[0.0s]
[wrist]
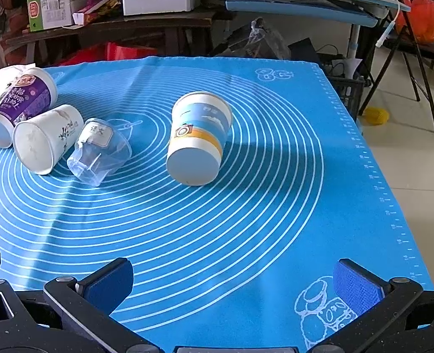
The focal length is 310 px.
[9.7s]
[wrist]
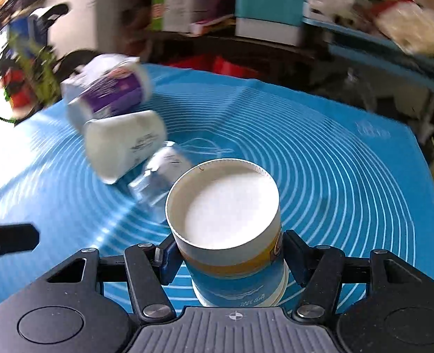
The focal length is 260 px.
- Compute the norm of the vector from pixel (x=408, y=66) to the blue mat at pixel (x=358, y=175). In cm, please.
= 75.9
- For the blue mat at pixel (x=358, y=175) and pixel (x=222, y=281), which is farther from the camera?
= blue mat at pixel (x=358, y=175)
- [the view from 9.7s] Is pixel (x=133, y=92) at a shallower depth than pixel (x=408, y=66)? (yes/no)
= Yes
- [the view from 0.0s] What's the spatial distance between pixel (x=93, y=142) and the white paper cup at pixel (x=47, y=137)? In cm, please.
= 6.4
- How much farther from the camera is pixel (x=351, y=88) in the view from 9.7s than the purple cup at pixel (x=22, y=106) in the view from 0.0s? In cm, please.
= 41.9
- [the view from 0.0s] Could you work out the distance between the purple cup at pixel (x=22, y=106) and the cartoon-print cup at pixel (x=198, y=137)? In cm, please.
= 27.7
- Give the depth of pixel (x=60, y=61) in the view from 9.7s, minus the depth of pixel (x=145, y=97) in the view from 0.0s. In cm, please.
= 31.8
